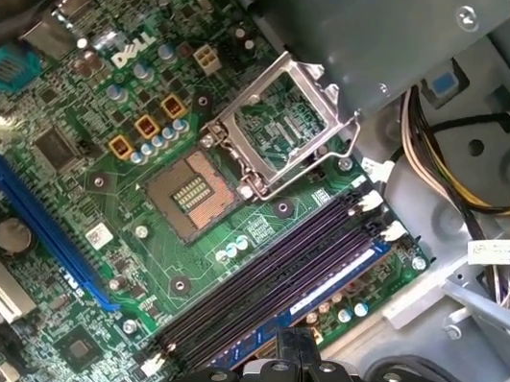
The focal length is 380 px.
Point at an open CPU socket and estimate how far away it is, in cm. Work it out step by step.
Pixel: (190, 195)
Endpoints: (170, 166), (213, 223)
Size in pixels = √((213 - 170)² + (223 - 166)²) = 71 px
Real size ≈ 4.0 cm
Depth = focal length · real size / size in pixels = 380 · 4.0 / 71 = 21.4 cm
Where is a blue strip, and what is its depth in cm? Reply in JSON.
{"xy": [330, 288], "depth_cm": 19.0}
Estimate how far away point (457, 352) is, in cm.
24.0
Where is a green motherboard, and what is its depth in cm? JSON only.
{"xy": [105, 113], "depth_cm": 21.4}
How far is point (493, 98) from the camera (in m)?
0.22
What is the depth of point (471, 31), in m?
0.09
